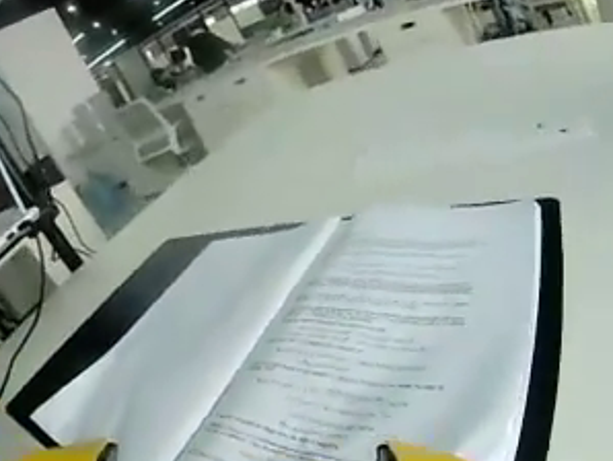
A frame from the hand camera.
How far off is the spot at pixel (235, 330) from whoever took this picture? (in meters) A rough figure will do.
0.3 m
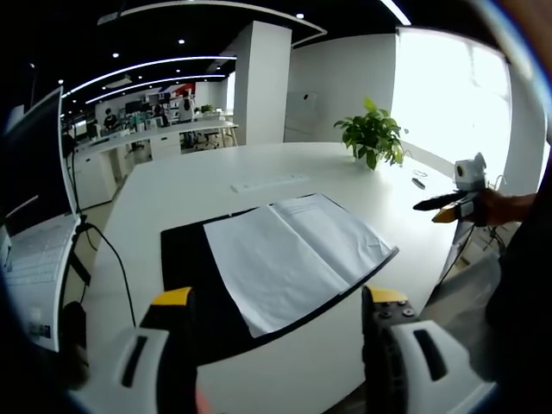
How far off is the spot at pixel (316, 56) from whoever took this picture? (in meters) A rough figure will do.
2.5 m
